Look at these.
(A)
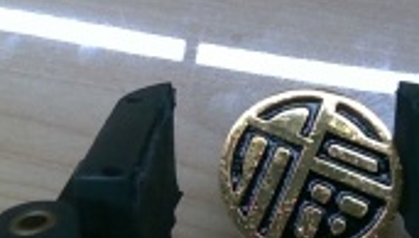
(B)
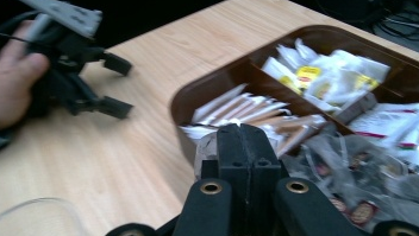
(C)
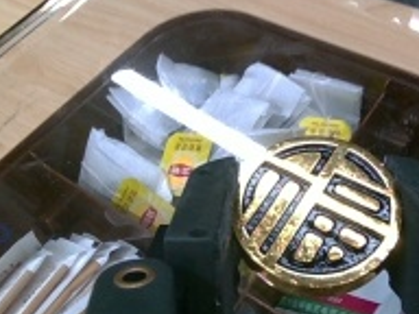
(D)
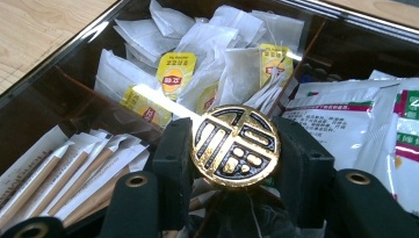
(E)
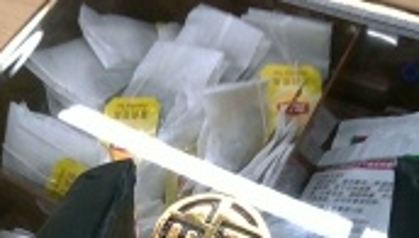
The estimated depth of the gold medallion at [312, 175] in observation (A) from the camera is 10cm.
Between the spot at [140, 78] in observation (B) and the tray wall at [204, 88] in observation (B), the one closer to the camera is the tray wall at [204, 88] in observation (B).
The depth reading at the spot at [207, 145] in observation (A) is 13cm.
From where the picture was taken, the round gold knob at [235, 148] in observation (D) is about 9cm away.
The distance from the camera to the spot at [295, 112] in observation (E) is 20cm.
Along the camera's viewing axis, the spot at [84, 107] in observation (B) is 30cm out.
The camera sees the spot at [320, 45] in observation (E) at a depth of 23cm.
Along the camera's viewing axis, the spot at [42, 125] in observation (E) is 21cm out.
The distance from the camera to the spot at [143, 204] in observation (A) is 7cm.
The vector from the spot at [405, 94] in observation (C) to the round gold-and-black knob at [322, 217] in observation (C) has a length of 16cm.
